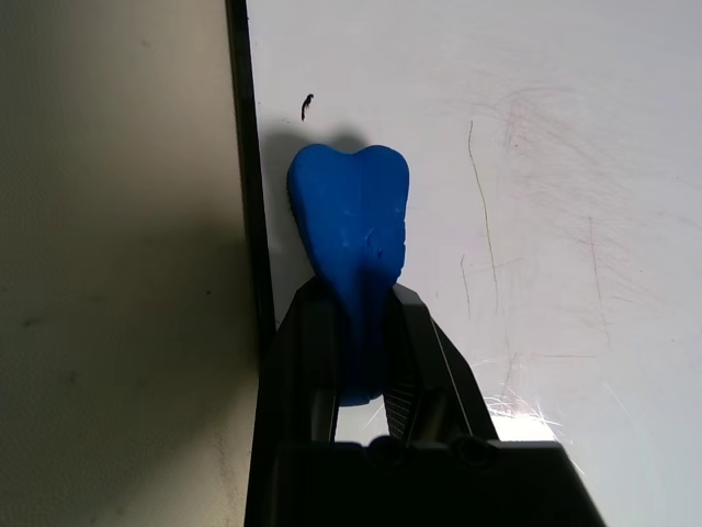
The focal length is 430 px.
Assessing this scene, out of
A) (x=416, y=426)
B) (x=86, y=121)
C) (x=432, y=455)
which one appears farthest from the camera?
(x=86, y=121)

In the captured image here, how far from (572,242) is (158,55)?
15.3 cm

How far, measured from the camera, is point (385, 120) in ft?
0.482

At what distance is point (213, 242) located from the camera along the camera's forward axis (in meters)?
0.133

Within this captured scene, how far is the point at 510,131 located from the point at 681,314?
0.098 metres

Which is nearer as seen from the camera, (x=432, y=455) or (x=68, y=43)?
(x=432, y=455)

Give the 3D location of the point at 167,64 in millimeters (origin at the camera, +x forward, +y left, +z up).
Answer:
(131, 54, 61)

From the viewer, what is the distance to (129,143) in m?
0.127

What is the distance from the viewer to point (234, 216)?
0.443ft

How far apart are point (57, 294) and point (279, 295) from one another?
6.3cm

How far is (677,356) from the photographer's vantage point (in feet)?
0.539

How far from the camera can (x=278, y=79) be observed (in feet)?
0.464

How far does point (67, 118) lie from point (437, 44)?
120 mm

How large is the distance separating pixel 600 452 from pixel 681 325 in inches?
2.30

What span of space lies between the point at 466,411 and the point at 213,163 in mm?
101

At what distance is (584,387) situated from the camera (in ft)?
0.516

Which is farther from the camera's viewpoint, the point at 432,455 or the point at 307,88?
the point at 307,88

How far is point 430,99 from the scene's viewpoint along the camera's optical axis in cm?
14.9

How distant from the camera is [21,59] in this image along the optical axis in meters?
0.120

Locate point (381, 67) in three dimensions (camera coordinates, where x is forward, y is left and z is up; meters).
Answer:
(0.147, -0.012, 0.067)

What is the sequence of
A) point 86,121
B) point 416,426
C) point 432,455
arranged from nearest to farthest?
1. point 432,455
2. point 416,426
3. point 86,121

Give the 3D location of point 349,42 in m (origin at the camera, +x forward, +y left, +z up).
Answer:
(0.145, -0.001, 0.075)

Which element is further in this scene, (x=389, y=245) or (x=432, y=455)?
(x=389, y=245)
